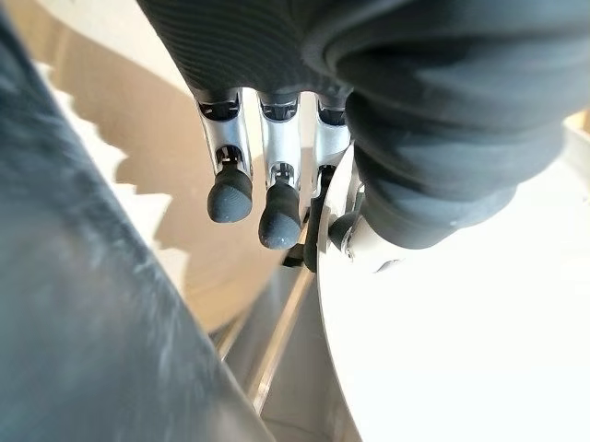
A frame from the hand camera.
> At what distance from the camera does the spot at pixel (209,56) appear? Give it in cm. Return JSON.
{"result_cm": 8.5}
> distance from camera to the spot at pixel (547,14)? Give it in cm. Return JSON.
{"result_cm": 3.7}
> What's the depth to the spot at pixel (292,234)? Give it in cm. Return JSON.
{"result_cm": 12.6}
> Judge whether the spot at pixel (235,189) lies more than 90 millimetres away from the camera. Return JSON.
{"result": true}
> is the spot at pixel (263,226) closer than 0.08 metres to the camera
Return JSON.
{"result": false}
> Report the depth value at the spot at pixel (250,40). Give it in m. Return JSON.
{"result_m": 0.076}
